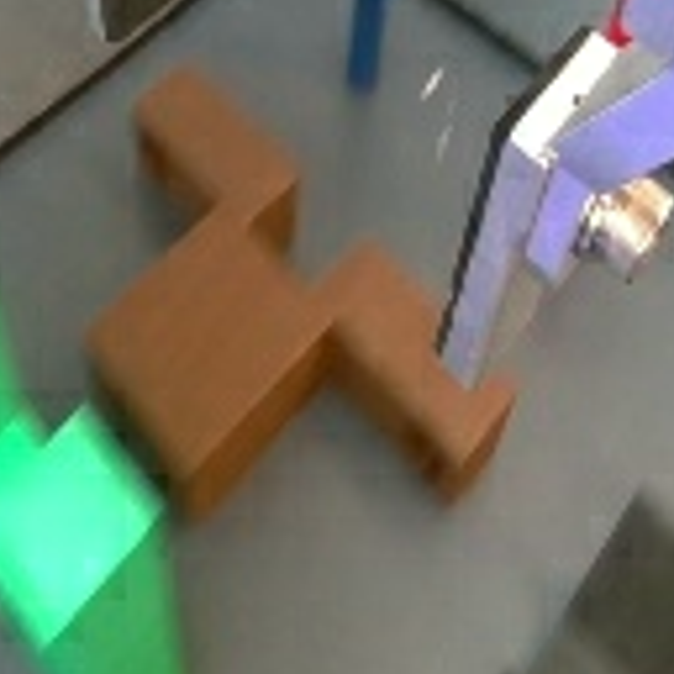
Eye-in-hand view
Comparing how far the point at 513,171 and the point at 97,487 are from the camera, the farther is the point at 97,487.
From the viewpoint of this photo, the point at 118,544 is eighteen centimetres away.
The depth of the point at 297,571 is twenty-nine centimetres.
Comparing the point at 634,481 and the point at 7,455, the smaller distance from the camera belongs to the point at 7,455.
